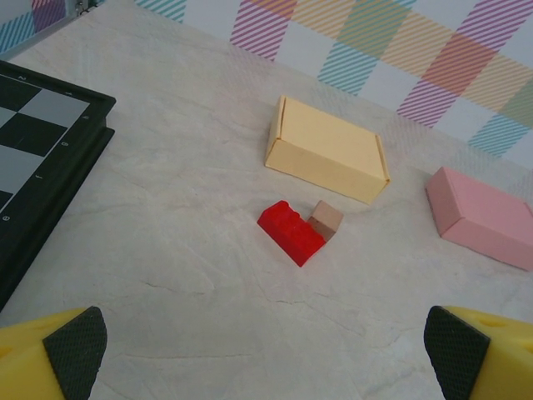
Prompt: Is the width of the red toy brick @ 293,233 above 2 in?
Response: no

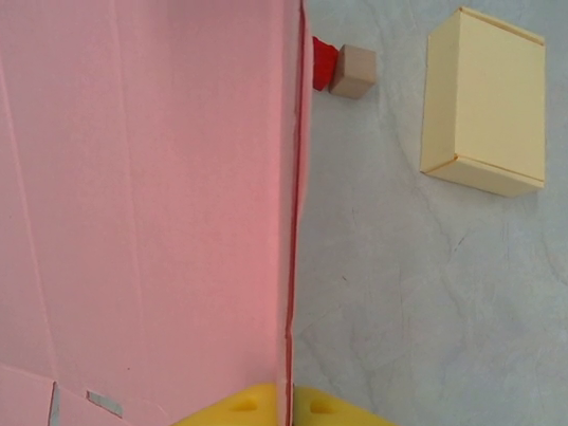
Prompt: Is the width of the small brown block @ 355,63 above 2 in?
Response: no

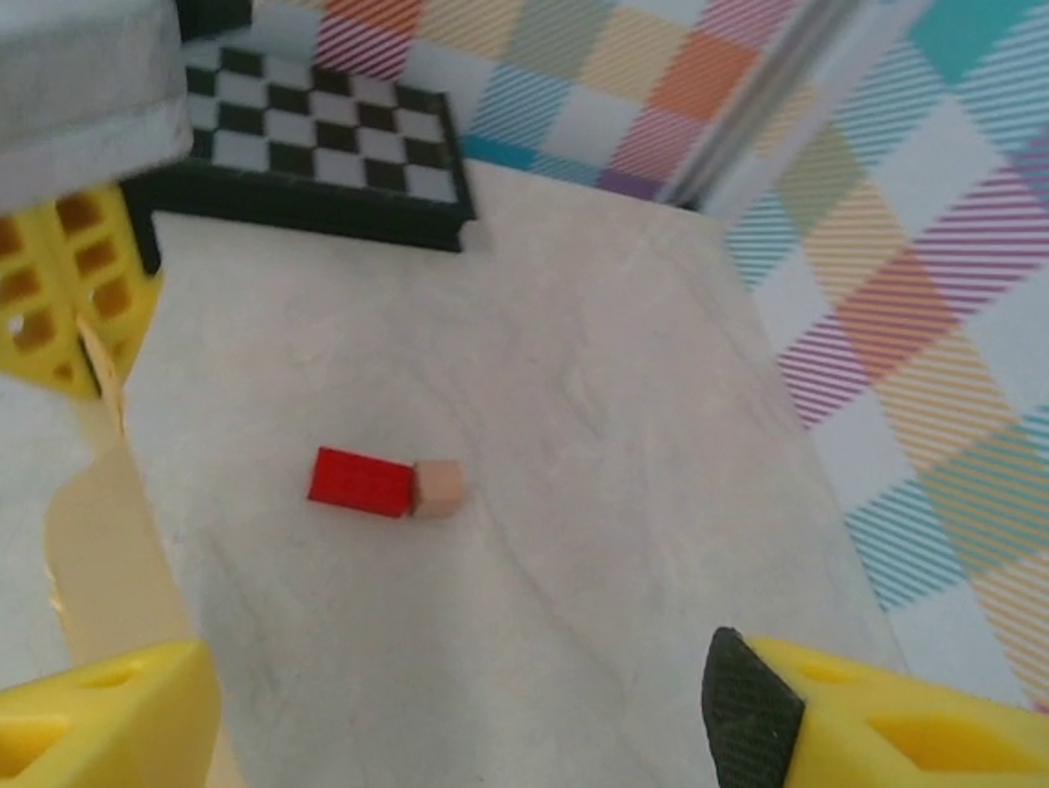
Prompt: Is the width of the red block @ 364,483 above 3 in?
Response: no

